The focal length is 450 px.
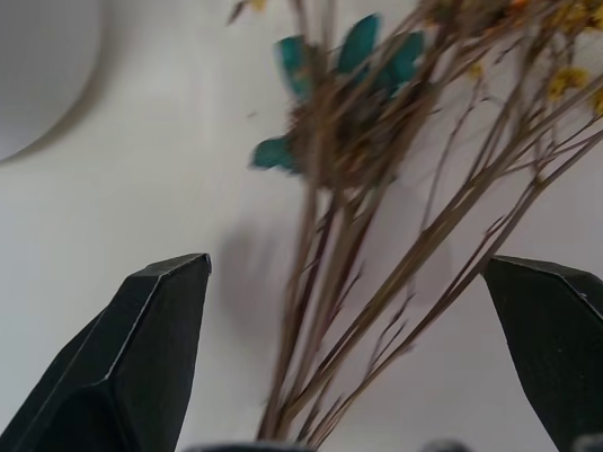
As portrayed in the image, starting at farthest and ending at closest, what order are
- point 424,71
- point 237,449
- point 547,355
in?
point 424,71 > point 547,355 > point 237,449

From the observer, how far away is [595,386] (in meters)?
0.068

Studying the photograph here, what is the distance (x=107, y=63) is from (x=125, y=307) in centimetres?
10.0

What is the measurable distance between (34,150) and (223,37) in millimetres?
68

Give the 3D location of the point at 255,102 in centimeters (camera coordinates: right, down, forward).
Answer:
(-1.4, -3.9, 13.8)

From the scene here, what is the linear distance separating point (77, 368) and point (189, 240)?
2.74 inches

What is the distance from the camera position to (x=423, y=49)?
121mm

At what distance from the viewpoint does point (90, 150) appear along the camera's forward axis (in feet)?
0.447

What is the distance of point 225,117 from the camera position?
5.43 inches

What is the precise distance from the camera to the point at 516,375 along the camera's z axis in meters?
0.098

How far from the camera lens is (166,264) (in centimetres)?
9.5

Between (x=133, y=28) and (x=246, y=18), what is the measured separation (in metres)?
0.036

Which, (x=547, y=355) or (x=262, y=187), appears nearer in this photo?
(x=547, y=355)

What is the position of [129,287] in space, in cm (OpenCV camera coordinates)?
(-2.9, 1.0, 7.5)

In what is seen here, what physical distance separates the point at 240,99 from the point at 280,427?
0.311 ft

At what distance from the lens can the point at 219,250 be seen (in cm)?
12.9

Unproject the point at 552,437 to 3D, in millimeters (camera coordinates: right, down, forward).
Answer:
(45, 38, 79)

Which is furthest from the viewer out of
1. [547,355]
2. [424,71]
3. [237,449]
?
[424,71]

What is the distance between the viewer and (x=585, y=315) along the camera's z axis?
0.071m

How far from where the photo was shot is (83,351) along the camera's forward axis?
0.064 m

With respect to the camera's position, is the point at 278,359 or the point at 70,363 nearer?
the point at 70,363

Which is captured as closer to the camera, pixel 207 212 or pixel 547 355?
pixel 547 355

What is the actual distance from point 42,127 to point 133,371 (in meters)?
0.090
